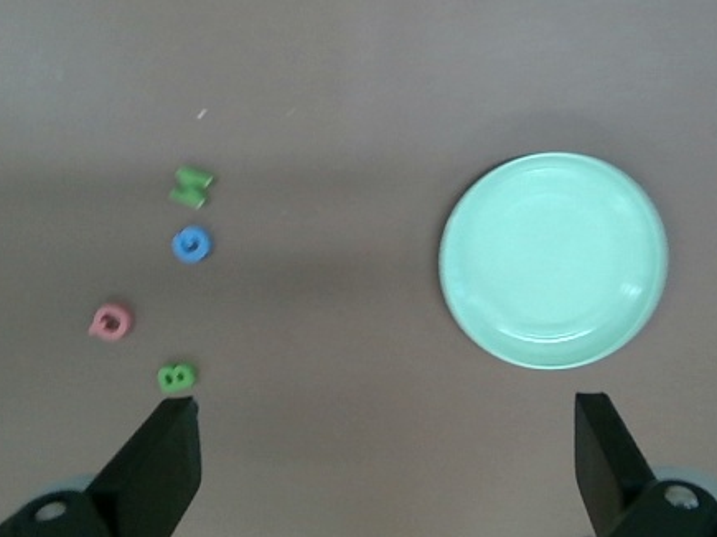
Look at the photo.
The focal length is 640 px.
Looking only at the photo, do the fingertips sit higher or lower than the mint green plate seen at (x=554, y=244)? lower
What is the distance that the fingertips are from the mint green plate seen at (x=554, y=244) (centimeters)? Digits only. 43.8
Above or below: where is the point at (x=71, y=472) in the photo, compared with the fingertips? below
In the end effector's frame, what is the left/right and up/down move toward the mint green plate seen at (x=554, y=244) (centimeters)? right by 12.9; down by 5.3
